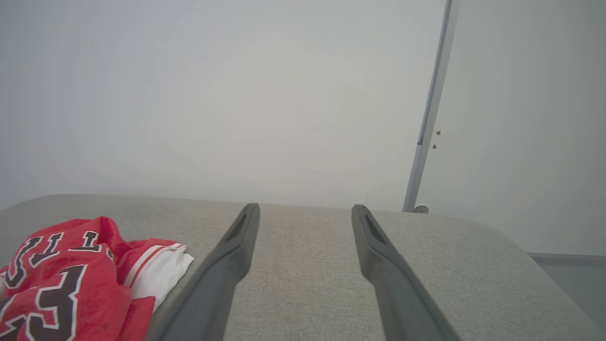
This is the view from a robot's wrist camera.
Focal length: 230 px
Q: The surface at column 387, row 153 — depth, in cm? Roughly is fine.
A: 58 centimeters.
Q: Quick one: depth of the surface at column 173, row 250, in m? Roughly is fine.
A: 0.32 meters.
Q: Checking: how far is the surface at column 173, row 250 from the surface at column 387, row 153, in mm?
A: 486 millimeters.
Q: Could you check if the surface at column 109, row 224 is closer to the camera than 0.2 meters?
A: Nope.
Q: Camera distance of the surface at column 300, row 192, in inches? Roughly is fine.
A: 25 inches.
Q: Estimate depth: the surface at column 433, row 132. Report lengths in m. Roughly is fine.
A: 0.60 meters.
